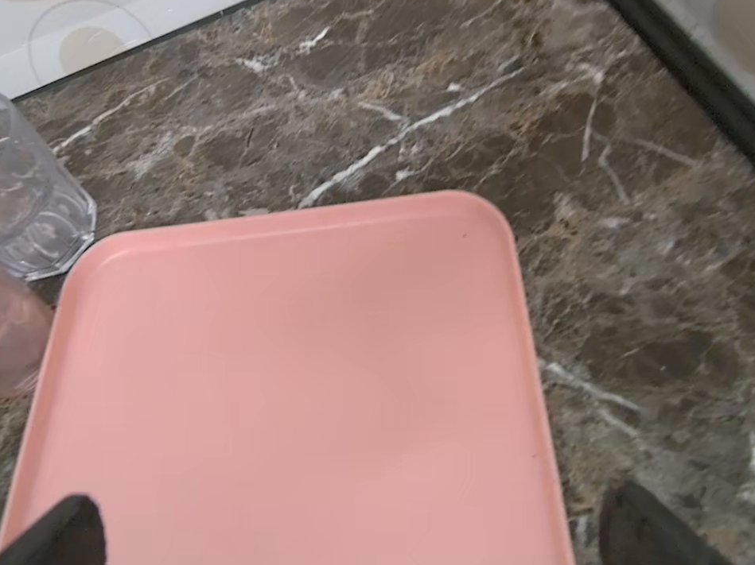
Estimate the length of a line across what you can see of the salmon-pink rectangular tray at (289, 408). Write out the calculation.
True span ≈ 27.4 cm
Edge pixels: (7, 507), (550, 439)
Apparent span = √((550 - 7)² + (507 - 439)²) = 547 px
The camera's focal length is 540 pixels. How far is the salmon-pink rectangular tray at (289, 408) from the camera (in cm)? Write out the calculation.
Depth = focal length × true span / apparent span = 540 × 27.4 / 547 = 27.0 cm
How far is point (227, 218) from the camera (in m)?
0.329
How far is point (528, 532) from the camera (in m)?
0.234
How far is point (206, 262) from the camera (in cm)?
33.0
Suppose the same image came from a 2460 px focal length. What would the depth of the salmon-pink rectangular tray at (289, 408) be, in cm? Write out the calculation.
Depth = focal length × true span / apparent span = 2460 × 27.4 / 547 = 123.2 cm
